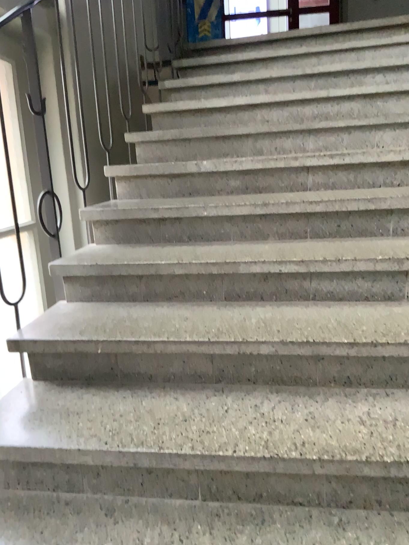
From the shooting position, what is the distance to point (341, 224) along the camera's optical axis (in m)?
1.88

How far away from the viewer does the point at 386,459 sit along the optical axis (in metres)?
1.10

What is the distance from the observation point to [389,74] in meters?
2.59

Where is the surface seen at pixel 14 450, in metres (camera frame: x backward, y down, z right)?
(-1.24, 0.46, -0.49)

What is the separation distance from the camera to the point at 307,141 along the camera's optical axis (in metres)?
2.36

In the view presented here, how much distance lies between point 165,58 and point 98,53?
2.16 feet

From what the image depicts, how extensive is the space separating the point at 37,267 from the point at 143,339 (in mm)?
1474

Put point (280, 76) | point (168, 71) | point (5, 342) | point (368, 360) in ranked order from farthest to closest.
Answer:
1. point (168, 71)
2. point (280, 76)
3. point (5, 342)
4. point (368, 360)

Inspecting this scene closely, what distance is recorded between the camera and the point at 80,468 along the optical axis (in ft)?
4.09

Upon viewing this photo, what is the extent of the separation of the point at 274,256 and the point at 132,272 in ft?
1.67

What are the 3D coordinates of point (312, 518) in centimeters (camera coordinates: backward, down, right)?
(-114, 58, 25)

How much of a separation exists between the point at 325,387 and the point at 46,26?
167 centimetres

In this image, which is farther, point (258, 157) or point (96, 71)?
point (96, 71)

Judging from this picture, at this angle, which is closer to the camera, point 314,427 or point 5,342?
point 314,427

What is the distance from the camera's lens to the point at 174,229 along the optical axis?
2.02 meters

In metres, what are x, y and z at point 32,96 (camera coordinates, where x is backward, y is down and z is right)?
(-1.77, -0.65, -0.64)

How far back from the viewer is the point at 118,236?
2.08 metres

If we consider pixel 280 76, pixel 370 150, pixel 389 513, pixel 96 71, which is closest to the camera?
pixel 389 513

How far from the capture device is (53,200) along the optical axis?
1.80m

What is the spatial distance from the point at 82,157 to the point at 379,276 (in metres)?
1.34

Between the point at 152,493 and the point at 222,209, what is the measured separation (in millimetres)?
1087

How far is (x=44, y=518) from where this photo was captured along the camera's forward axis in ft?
3.91

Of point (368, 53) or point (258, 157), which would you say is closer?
point (258, 157)
